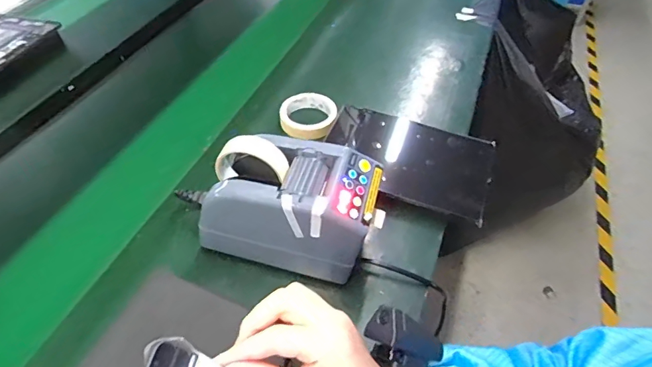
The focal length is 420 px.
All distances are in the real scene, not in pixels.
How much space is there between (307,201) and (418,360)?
0.189 metres

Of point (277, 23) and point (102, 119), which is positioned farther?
point (277, 23)

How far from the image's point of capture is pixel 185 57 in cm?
142.6

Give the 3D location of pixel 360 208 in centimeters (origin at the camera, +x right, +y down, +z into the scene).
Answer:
(3.7, 2.7, 46.0)

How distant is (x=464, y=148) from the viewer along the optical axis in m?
0.668

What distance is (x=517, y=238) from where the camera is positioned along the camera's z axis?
1.371 meters

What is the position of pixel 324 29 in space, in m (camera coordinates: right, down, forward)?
(-0.004, -0.346, 0.952)

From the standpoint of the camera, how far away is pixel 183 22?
4.501ft

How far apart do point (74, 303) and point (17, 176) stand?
0.306 m

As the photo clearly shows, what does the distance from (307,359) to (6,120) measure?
886mm

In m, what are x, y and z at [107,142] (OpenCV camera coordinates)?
(-0.465, -0.087, 0.902)

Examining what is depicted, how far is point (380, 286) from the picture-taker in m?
0.543

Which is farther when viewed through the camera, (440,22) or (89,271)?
(440,22)

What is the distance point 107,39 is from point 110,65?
40.0 cm

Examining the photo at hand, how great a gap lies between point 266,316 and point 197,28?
4.269ft

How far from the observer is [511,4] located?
1.239 metres

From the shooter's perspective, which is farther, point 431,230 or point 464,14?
point 464,14

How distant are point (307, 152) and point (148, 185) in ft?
0.932

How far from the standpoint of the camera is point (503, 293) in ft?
4.339

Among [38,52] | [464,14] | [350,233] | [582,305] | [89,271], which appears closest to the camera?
[350,233]

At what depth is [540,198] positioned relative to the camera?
128.8 cm

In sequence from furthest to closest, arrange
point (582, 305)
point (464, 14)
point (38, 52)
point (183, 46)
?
1. point (183, 46)
2. point (582, 305)
3. point (464, 14)
4. point (38, 52)

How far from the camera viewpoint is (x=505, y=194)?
131.6cm
